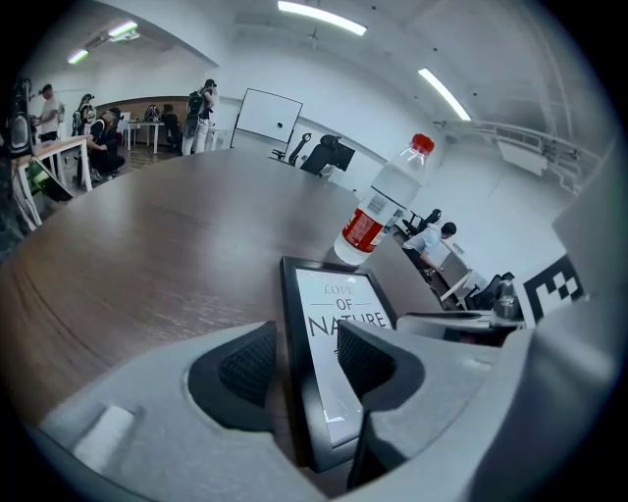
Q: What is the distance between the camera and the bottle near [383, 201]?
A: About 0.18 m.
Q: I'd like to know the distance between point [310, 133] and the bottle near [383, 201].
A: About 2.95 m.
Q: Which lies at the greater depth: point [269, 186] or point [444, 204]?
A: Point [444, 204].
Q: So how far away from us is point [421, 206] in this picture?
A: About 3.45 m.
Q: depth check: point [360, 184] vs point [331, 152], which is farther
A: Point [360, 184].
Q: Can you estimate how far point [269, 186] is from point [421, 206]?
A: About 4.51 m.
